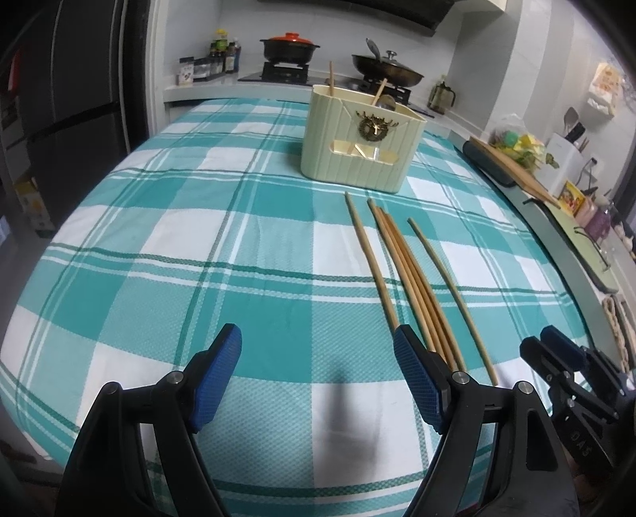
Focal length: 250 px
1. Guess how far the surface at (123, 252) is from the lens. (in cm)
About 19.4cm
2. is the surface at (505, 253) further away than 10cm from cam
Yes
3. depth from camera for the surface at (371, 390)
(in cm)
About 15.5cm
